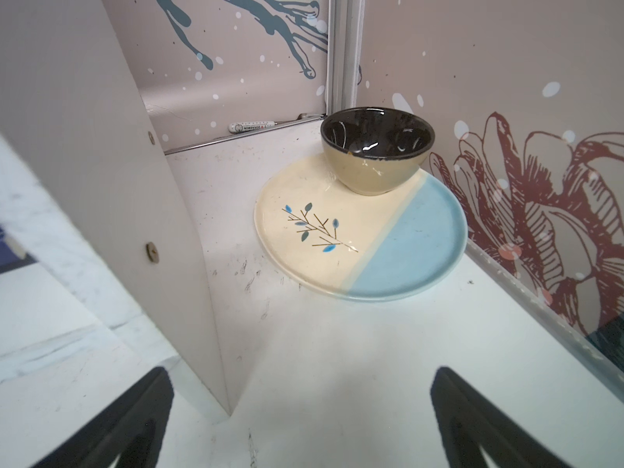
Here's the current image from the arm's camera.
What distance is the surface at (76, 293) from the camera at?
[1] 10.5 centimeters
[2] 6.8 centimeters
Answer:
2
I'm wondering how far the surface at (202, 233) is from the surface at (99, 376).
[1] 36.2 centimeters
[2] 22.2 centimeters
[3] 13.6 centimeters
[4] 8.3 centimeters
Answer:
3
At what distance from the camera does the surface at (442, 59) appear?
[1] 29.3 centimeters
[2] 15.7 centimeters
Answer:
1
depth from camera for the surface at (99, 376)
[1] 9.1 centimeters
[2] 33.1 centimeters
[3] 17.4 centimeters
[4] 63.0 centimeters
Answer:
3
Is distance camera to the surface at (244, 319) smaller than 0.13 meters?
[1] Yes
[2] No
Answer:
2
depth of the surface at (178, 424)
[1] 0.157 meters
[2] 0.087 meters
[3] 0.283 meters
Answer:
1
